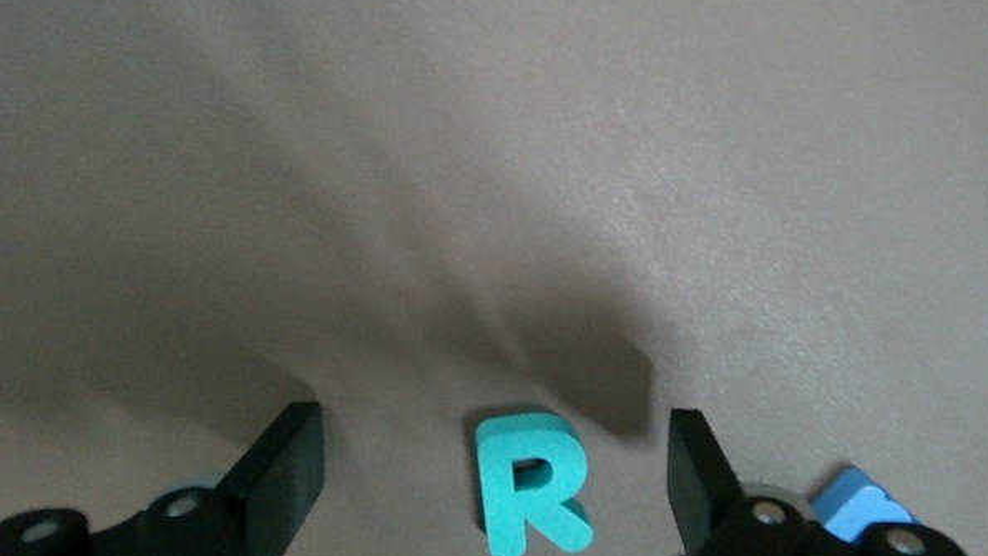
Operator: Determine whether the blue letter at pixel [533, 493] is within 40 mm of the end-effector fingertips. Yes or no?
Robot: Yes
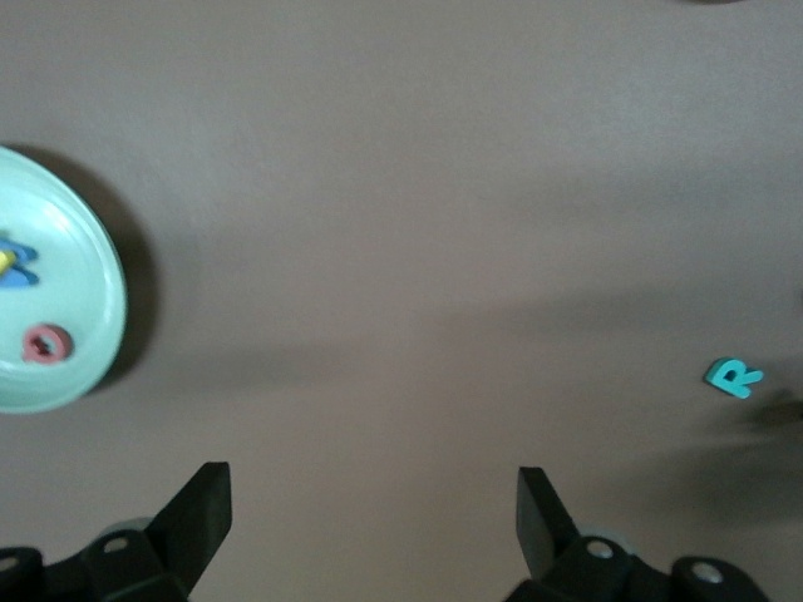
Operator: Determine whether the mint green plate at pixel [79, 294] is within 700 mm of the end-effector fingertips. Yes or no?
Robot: Yes
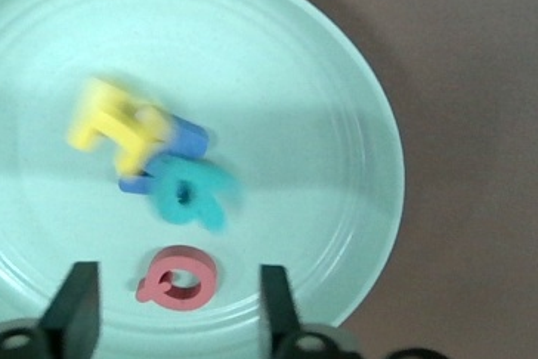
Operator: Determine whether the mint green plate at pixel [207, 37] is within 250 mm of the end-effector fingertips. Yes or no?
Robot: Yes
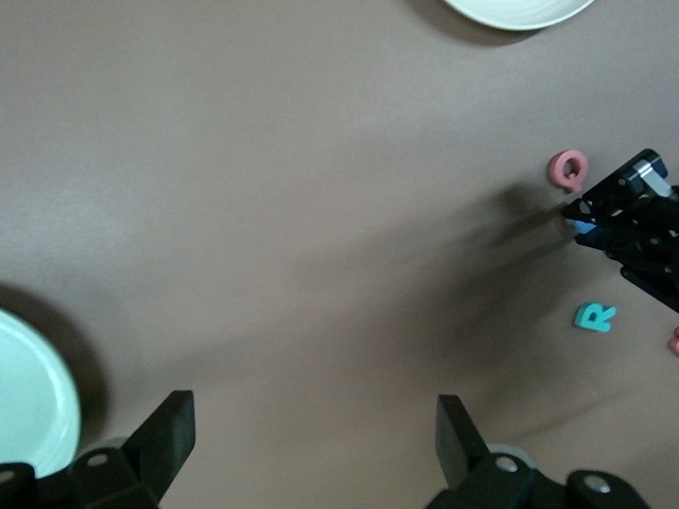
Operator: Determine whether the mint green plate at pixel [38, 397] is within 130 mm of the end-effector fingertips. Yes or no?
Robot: No
